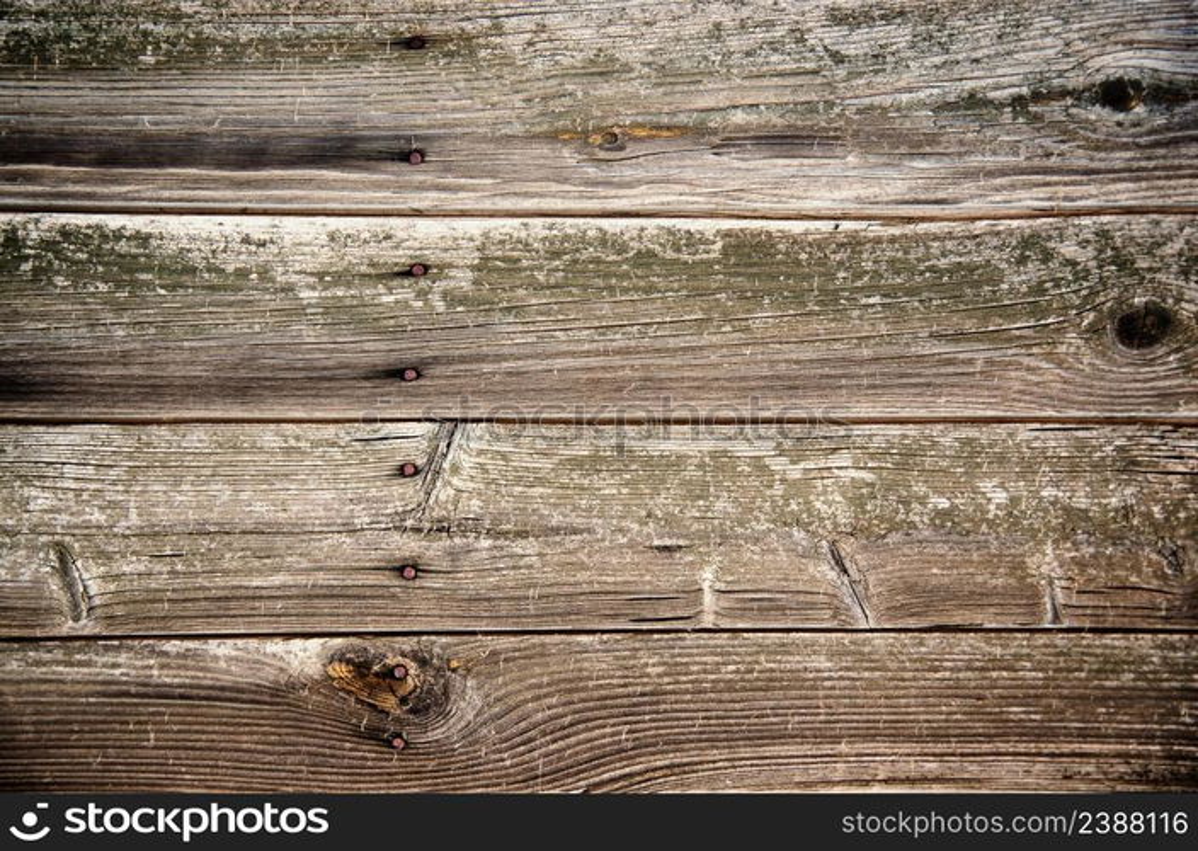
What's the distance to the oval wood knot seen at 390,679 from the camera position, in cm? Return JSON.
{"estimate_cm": 82.8}
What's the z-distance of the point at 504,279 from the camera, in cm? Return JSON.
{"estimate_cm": 81.0}
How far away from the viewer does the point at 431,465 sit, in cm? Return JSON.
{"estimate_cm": 81.7}
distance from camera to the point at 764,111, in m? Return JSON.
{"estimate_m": 0.806}
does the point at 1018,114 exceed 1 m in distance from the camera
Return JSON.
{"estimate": false}
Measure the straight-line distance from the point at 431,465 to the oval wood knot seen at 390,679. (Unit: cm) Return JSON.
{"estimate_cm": 14.6}
